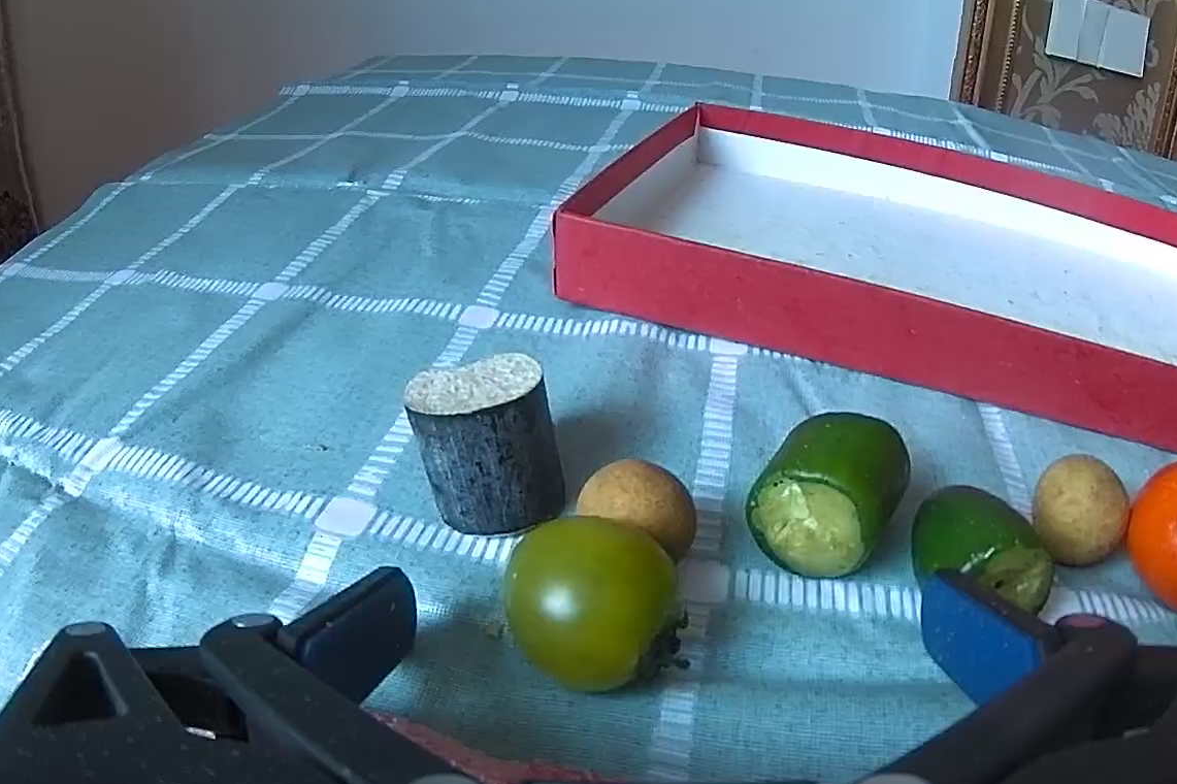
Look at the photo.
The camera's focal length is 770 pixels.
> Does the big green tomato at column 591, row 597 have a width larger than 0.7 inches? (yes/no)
yes
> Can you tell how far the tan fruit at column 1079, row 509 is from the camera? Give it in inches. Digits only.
6.9
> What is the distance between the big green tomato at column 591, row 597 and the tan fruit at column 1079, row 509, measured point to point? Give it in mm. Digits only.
125
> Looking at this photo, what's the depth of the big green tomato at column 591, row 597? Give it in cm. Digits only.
13.5
